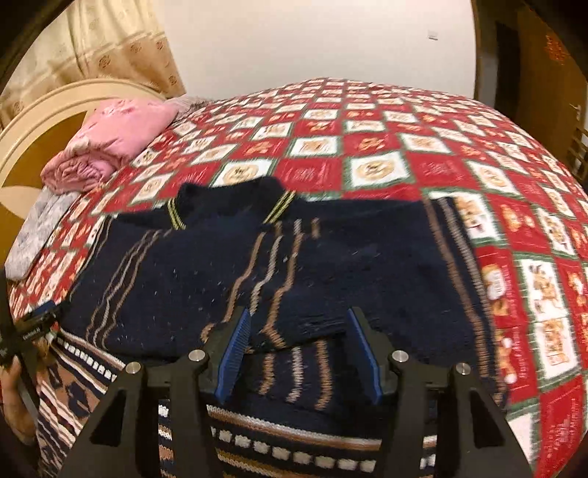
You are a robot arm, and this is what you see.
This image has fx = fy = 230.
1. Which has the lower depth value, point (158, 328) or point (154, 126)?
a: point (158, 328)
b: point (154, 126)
a
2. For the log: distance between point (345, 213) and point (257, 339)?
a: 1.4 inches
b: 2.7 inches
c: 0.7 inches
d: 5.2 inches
d
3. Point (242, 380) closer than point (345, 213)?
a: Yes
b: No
a
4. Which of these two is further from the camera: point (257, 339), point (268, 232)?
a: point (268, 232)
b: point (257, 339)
a
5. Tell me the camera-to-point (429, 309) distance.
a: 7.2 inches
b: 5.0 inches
b
